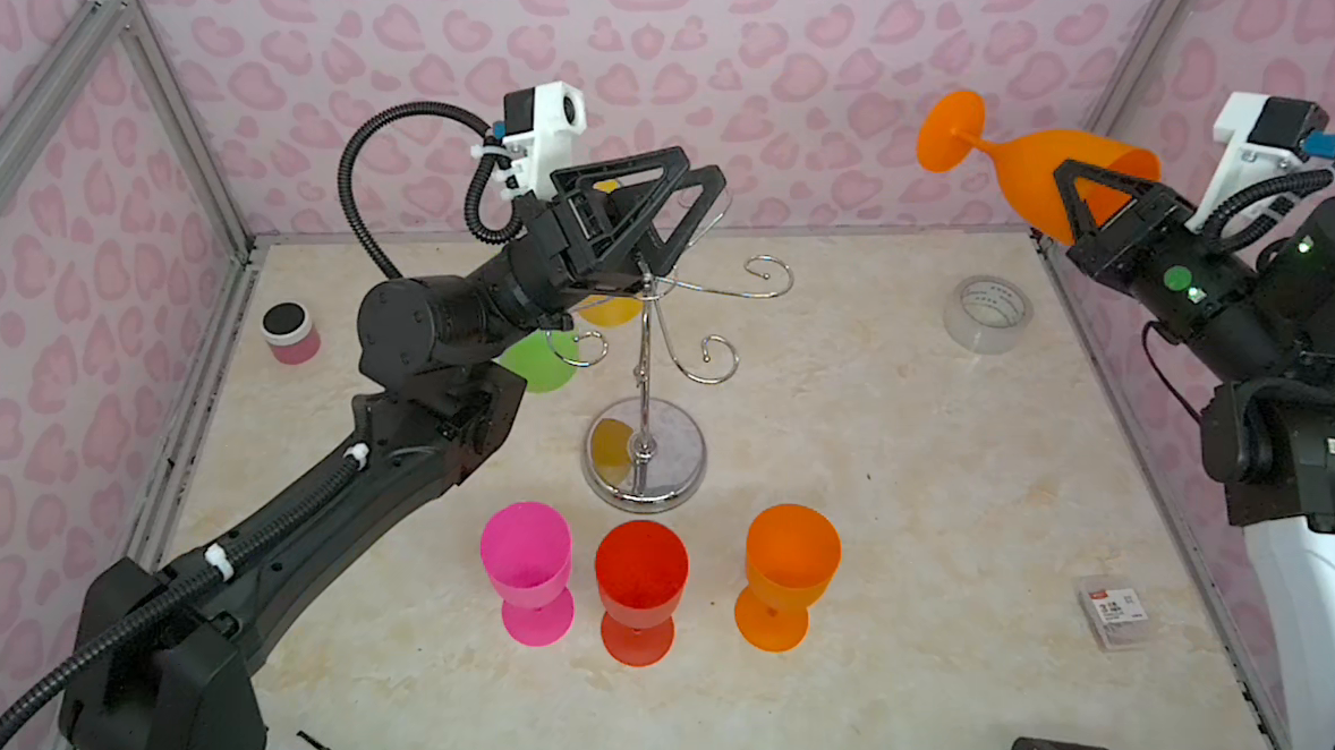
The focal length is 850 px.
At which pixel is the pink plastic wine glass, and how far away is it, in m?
(527, 551), 0.793 m
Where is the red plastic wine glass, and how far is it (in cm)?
(642, 567), 75.2 cm
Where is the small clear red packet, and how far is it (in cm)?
(1119, 616), 85.3 cm
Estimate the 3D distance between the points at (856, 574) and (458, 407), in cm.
55.4
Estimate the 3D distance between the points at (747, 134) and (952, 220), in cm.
36.0
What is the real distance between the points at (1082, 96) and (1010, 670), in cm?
71.0
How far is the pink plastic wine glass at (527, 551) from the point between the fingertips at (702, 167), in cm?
44.1
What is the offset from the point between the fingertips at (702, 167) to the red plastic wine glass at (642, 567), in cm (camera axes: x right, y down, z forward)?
-2.4, 31.4, 24.3
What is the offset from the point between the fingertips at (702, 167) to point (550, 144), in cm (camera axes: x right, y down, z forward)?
-9.3, -2.1, 3.8
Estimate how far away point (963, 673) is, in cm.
84.7
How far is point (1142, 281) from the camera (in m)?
0.54
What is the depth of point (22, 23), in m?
0.82
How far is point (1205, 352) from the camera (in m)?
0.51
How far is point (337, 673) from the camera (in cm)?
84.9
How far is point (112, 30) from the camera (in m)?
0.90
